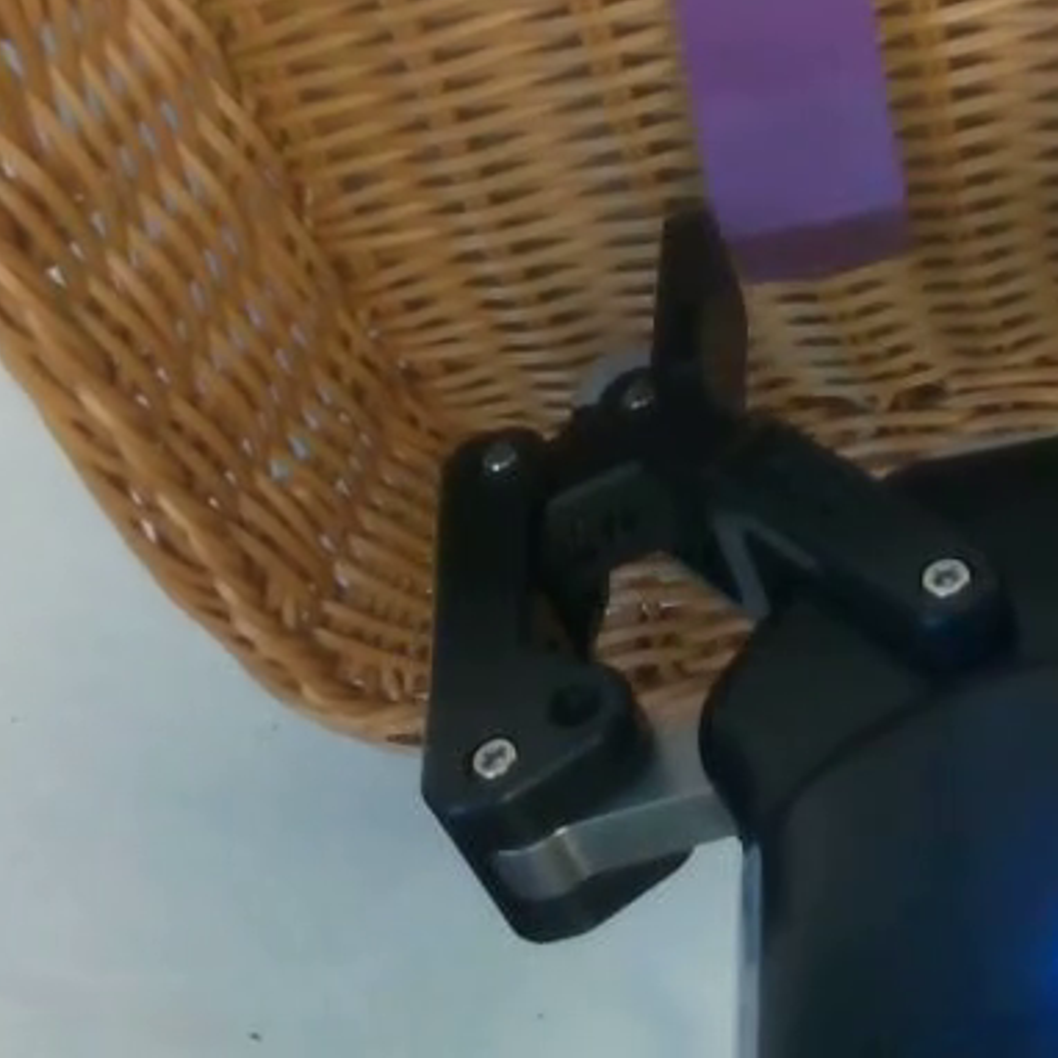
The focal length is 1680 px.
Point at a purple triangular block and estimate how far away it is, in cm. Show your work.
Location: (790, 112)
Opposite edges: (695, 131), (888, 94)
Size in pixels = sqrt((888 - 695)^2 + (131 - 94)^2) = 197 px
Physical size ≈ 3.1 cm
Depth = focal length * physical size / size in pixels = 1680 * 3.1 / 197 = 26.4 cm
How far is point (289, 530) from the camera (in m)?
0.30
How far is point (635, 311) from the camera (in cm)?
30.9
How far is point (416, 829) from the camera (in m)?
0.43
